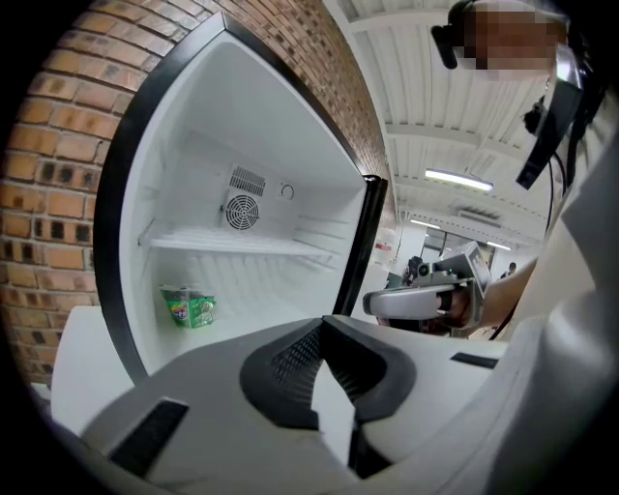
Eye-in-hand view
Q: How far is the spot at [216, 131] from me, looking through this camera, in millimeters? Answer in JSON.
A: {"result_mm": 185}
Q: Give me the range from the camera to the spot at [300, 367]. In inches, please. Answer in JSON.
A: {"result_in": 2.9}
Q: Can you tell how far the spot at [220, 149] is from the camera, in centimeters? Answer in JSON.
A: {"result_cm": 22.5}
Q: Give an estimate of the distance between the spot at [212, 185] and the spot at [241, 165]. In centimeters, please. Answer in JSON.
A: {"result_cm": 7.7}
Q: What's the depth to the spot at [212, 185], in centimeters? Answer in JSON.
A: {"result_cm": 24.0}
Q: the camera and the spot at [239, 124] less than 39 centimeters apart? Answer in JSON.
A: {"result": true}
